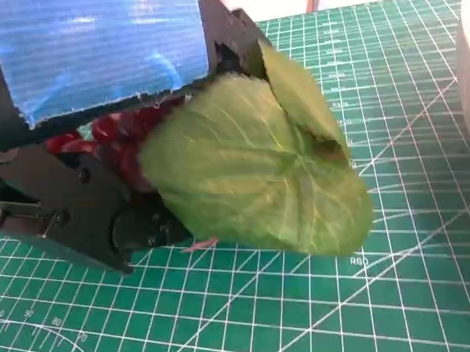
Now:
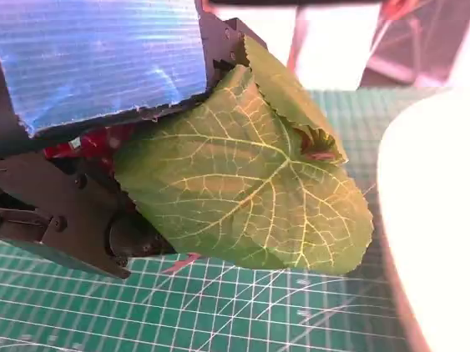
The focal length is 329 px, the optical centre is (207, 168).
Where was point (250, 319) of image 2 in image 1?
[283, 275]
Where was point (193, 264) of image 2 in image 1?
hidden
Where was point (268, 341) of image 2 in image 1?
[310, 303]
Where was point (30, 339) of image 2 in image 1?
[1, 316]
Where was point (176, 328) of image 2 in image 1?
[182, 293]
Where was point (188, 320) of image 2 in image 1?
[197, 282]
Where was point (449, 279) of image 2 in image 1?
out of view
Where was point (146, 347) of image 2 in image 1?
[142, 319]
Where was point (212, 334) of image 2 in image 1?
[230, 296]
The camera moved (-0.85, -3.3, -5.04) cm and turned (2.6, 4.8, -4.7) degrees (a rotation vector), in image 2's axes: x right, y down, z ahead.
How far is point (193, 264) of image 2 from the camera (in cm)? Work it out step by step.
Match in image 1: hidden, so can't triangulate
Depth ≈ 20.7 cm
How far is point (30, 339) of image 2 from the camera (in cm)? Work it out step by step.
Match in image 1: (1, 316)
Lens distortion: small
Corrected for the turn = (1, 316) rotated by (-2.6, -4.8, 4.7) degrees = (-58, 324)
Shift in x = -58 − 30 = -88 px
Pixels from centre = -58 − 207 = -265 px
Depth = (focal length × move right − pixels from centre × move ahead) ÷ shift = (329 × (-0.85) − (-265) × (-5.04)) ÷ (-88) = (-279.65 − 1335.6) ÷ (-88) = -1615.25 ÷ (-88) = 18.4 cm
